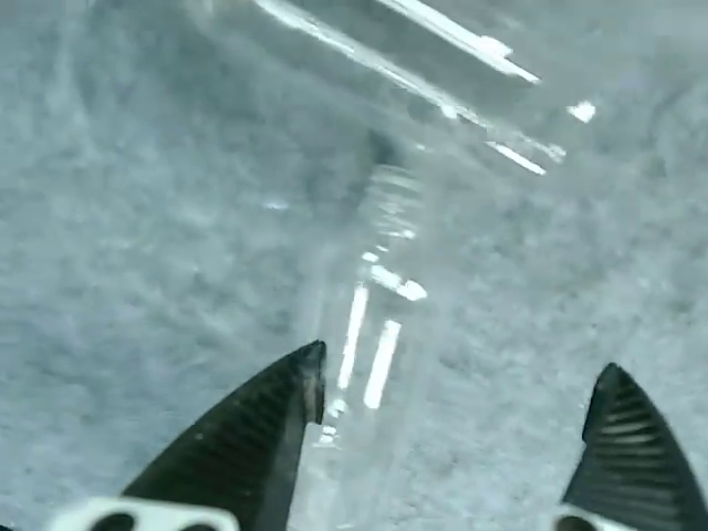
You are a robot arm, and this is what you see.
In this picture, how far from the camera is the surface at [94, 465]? Approximately 7.6 inches.
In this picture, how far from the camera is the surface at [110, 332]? Approximately 6.8 inches.
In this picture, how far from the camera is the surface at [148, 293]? Approximately 6.6 inches.
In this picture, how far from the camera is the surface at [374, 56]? Approximately 5.6 inches.
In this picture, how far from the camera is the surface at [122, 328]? Approximately 6.8 inches.
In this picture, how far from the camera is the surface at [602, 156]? Approximately 5.9 inches.
